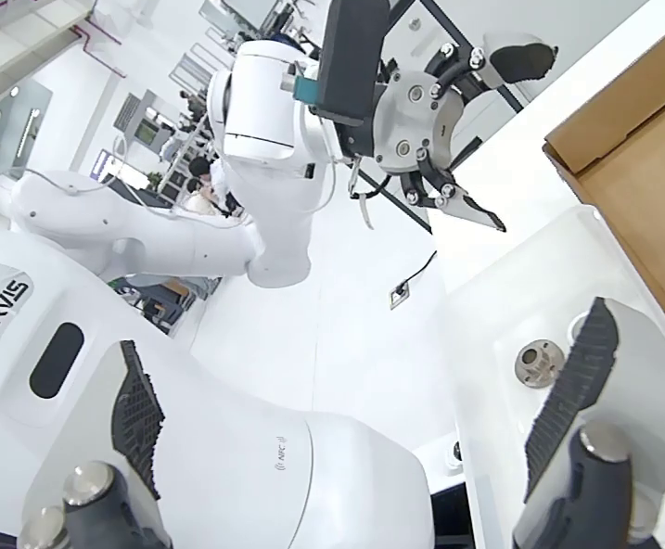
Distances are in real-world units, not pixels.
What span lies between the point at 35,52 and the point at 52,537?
6.892 meters

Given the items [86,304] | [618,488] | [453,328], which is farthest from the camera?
[453,328]

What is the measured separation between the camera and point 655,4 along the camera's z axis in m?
0.627

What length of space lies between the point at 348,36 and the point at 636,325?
23.0cm

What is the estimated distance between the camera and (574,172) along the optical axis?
570 millimetres

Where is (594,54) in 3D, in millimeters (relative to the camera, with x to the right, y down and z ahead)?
(400, -342, 674)

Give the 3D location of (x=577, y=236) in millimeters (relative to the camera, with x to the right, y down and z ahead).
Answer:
(252, -39, 450)

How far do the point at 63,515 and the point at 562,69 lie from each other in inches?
44.22

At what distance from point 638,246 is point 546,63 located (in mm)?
257

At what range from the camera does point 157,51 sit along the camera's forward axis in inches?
234.61

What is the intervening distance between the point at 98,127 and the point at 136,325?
653.9 centimetres

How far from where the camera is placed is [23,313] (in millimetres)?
348

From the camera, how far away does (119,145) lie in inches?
228.26

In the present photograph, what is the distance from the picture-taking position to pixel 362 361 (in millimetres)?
2075

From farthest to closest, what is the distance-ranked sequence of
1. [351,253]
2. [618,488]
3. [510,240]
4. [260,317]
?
1. [260,317]
2. [351,253]
3. [510,240]
4. [618,488]

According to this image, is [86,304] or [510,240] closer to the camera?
[86,304]

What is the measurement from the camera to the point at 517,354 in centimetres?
50.8

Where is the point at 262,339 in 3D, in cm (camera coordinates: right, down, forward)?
(-54.2, 48.9, 327.7)

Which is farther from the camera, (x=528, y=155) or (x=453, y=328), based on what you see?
(x=528, y=155)

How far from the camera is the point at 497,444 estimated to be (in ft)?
1.402

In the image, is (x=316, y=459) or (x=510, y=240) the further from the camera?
(x=510, y=240)

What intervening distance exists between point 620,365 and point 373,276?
231.2 cm

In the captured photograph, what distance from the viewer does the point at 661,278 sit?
0.410m
